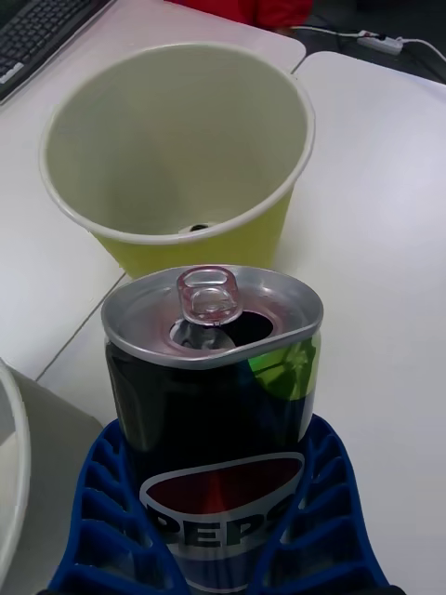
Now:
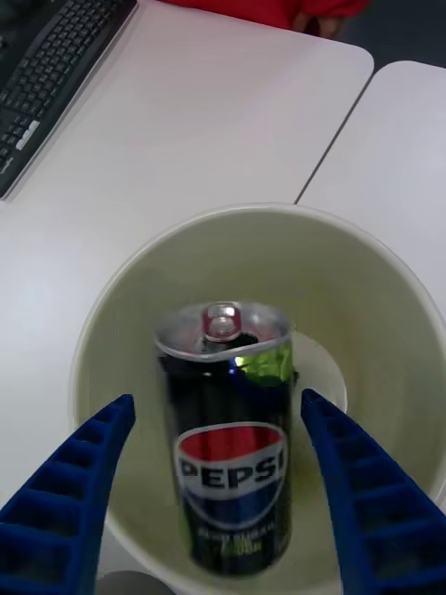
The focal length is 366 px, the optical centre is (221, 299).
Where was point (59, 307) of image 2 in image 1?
[24, 205]
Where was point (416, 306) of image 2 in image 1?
[290, 93]
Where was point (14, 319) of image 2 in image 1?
out of view
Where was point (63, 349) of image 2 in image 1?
[23, 237]
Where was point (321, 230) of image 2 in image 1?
[234, 59]
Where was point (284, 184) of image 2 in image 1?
hidden
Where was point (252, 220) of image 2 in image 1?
[188, 55]
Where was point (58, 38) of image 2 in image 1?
[48, 5]
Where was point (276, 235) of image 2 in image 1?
[205, 70]
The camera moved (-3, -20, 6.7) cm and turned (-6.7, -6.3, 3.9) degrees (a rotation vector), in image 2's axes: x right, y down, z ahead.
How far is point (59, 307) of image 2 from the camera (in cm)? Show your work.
In image 1: (24, 205)
Lens distortion: small
Without the rotation = (24, 205) rotated by (6.7, 6.3, -3.9) degrees = (60, 176)
Shift in y = 176 - 307 = -131 px
Pixels from centre = 176 - 299 = -123 px
Depth = (focal length · move down - pixels from centre · move ahead) / shift = (366 · (-20) - (-123) · 6.7) / (-131) = (-7320 - (-824.1)) / (-131) = -6495.9 / (-131) = 49.6 cm
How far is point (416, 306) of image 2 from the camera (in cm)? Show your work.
In image 1: (290, 93)
Lens distortion: small
Without the rotation = (290, 93) rotated by (6.7, 6.3, -3.9) degrees = (323, 19)
Shift in y = 19 - 306 = -287 px
Pixels from centre = 19 - 299 = -280 px
Depth = (focal length · move down - pixels from centre · move ahead) / shift = (366 · (-20) - (-280) · 6.7) / (-287) = (-7320 - (-1876)) / (-287) = -5444 / (-287) = 19.0 cm
